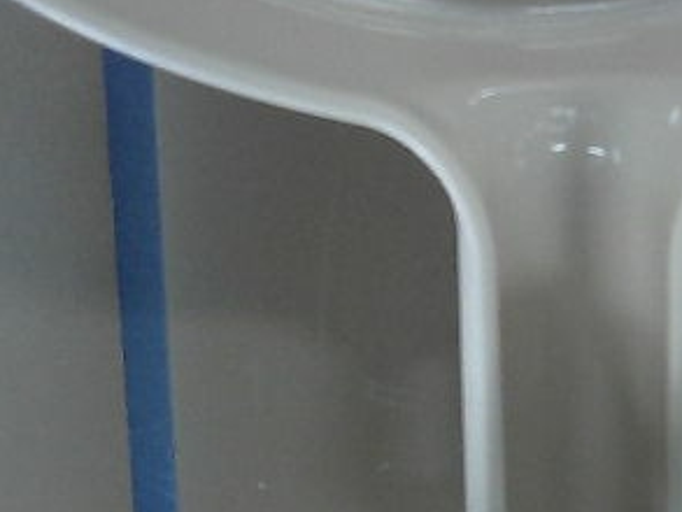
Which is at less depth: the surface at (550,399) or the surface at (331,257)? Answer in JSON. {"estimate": "surface at (550,399)"}
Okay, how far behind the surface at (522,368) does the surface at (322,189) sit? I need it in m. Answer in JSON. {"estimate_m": 0.092}
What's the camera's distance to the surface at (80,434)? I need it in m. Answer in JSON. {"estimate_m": 0.250}
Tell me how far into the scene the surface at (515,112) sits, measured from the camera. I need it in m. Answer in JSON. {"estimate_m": 0.147}
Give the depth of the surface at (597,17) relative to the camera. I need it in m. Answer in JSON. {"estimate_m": 0.186}
